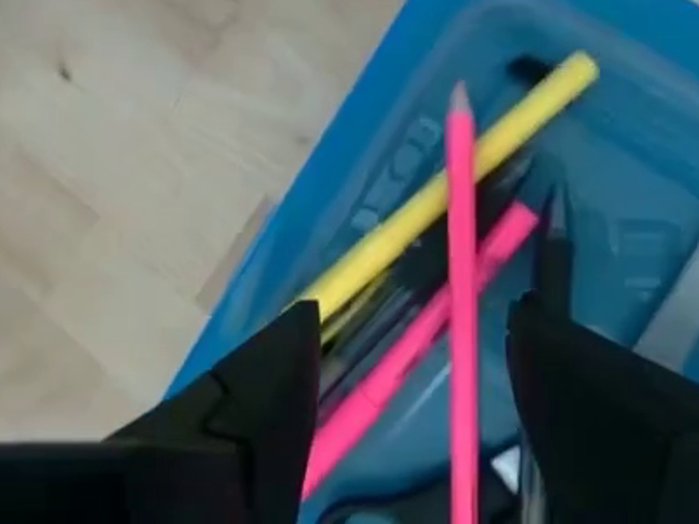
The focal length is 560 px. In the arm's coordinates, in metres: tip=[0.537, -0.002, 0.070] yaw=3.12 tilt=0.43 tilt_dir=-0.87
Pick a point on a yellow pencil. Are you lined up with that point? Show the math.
Yellow pencil: pixel (387, 240)
Where the gripper would land: (445, 281)
Error right in the image ≈ -0.016 m
Error up in the image ≈ 0.012 m
Image right, in the arm's axes = (cos(yaw), sin(yaw)) = (cos(3.12), sin(3.12)) = (-1.000, 0.022)
Image up, in the arm's axes = (-sin(yaw), cos(yaw)) = (-0.022, -1.000)
Move = error right × image right + error up × image up = -0.016 × (-1.000, 0.022) + 0.012 × (-0.022, -1.000) = (0.016, -0.012) m
Goal = tip + move = (0.537, -0.002) + (0.016, -0.012) = (0.553, -0.014) m
Distance to move = √(0.016² + (-0.012)²) = 0.02000 m
Lined up (within 0.02 m)? 0.02000 ≥ 0.02, so no
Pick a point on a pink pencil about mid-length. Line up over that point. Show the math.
Pink pencil about mid-length: pixel (463, 399)
Where the gripper would land: (445, 281)
Error right in the image ≈ 0.007 m
Error up in the image ≈ -0.029 m
Image right, in the arm's axes = (cos(yaw), sin(yaw)) = (cos(3.12), sin(3.12)) = (-1.000, 0.022)
Image up, in the arm's axes = (-sin(yaw), cos(yaw)) = (-0.022, -1.000)
Move = error right × image right + error up × image up = 0.007 × (-1.000, 0.022) + (-0.029) × (-0.022, -1.000) = (-0.006, 0.029) m
Goal = tip + move = (0.537, -0.002) + (-0.006, 0.029) = (0.531, 0.027) m
Distance to move = √((-0.006)² + 0.029²) = 0.030 m
Lined up before the move (within 0.02 m)? 0.030 ≥ 0.02, so no
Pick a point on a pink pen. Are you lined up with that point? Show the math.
Pink pen: pixel (359, 410)
Where the gripper would land: (445, 281)
Error right in the image ≈ -0.025 m
Error up in the image ≈ -0.040 m
Image right, in the arm's axes = (cos(yaw), sin(yaw)) = (cos(3.12), sin(3.12)) = (-1.000, 0.022)
Image up, in the arm's axes = (-sin(yaw), cos(yaw)) = (-0.022, -1.000)
Move = error right × image right + error up × image up = -0.025 × (-1.000, 0.022) + (-0.040) × (-0.022, -1.000) = (0.026, 0.039) m
Goal = tip + move = (0.537, -0.002) + (0.026, 0.039) = (0.563, 0.037) m
Distance to move = √(0.026² + 0.039²) = 0.047 m
Lined up (within 0.02 m)? 0.047 ≥ 0.02, so no
